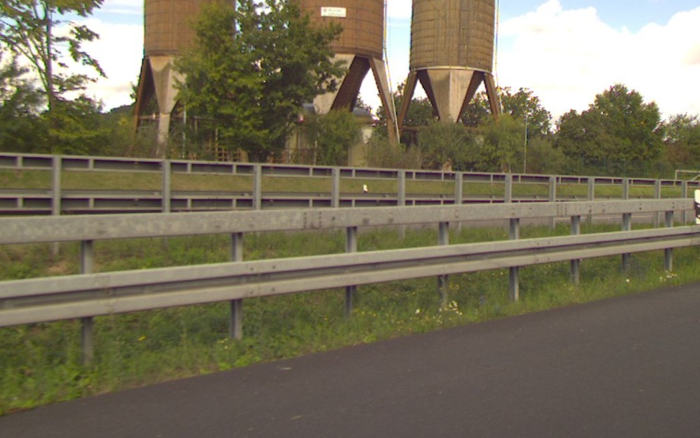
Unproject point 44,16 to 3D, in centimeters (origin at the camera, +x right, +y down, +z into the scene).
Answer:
(-1023, -658, 2420)

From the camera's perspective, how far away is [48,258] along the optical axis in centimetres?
848

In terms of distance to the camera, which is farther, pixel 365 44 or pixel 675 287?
pixel 365 44

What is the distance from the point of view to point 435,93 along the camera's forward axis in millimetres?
49304

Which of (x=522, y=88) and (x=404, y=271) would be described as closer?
(x=404, y=271)

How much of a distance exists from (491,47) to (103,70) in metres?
32.1

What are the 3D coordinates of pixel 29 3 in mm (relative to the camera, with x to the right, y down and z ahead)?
(-9626, -6237, 21685)

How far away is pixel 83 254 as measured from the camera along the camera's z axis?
28.4 ft

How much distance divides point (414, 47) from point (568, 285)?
43.7m

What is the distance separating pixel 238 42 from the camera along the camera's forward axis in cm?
2724

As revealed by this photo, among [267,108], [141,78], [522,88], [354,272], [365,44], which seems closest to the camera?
[354,272]

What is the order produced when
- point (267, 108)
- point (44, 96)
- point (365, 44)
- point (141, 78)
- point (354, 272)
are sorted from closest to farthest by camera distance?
point (354, 272) → point (44, 96) → point (267, 108) → point (365, 44) → point (141, 78)

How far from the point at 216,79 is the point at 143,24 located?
24.2 meters

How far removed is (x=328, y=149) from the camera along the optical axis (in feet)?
104

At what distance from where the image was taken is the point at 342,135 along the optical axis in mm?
30891

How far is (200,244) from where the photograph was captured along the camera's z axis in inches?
372

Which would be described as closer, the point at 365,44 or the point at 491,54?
the point at 365,44

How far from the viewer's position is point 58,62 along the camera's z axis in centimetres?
2540

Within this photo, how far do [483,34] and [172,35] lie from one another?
69.6ft

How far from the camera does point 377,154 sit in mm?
33772

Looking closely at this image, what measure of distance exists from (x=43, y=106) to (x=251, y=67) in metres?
7.46

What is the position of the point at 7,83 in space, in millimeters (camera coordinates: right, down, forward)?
(-10960, -4196, 23314)

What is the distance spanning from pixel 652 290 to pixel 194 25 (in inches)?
854
